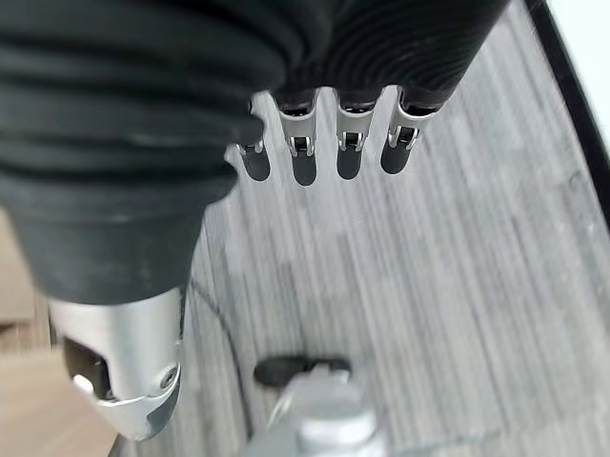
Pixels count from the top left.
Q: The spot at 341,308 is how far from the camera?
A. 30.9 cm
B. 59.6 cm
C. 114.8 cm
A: B
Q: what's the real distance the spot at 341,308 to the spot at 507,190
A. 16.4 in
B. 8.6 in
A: A
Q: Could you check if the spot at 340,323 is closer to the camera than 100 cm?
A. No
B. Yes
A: B
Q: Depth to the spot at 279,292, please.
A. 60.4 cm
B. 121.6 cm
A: A
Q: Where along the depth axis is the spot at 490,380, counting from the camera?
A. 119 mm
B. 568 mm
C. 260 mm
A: B
